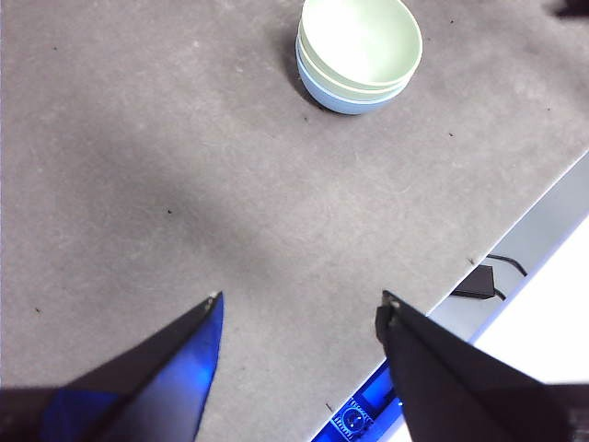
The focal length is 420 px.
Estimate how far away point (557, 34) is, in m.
0.624
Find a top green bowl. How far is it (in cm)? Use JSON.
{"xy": [364, 43], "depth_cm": 50.9}
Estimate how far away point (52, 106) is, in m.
0.455
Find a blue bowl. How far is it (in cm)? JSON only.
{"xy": [340, 105], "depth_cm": 47.9}
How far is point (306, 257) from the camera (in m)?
0.439
